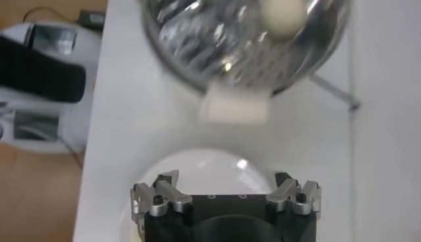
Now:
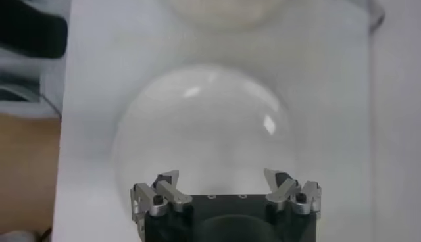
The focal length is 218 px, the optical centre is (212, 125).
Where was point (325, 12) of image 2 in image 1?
[310, 95]
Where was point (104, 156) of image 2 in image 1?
[113, 225]
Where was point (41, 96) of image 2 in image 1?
[57, 136]
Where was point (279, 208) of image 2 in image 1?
on the gripper
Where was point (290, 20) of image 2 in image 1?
[278, 102]
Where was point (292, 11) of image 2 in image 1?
[280, 95]
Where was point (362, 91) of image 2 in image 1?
[343, 165]
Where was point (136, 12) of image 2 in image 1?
[146, 99]
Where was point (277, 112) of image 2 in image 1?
[263, 189]
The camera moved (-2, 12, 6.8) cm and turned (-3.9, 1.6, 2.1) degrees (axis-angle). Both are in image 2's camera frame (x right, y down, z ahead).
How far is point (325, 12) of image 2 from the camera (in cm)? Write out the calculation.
Match in image 1: (310, 95)
Lens distortion: small
With the camera's turn undone = (310, 95) rotated by (3.9, -1.6, -2.1) degrees = (302, 77)
Parallax in y = 77 - 12 = 65 px
Pixels from centre = 77 - 125 = -48 px
Depth = (focal length * move down - pixels from centre * move ahead) / parallax = (218 * 12 - (-48) * 6.8) / 65 = (2616 - (-326.4)) / 65 = 2942.4 / 65 = 45.3 cm
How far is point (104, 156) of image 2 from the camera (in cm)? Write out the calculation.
Match in image 1: (113, 225)
Lens distortion: small
With the camera's turn undone = (113, 225) rotated by (3.9, -1.6, -2.1) degrees = (112, 212)
Parallax in y = 212 - 156 = 56 px
Pixels from centre = 212 - 125 = 87 px
Depth = (focal length * move down - pixels from centre * move ahead) / parallax = (218 * 12 - 87 * 6.8) / 56 = (2616 - 591.6) / 56 = 2024.4 / 56 = 36.1 cm
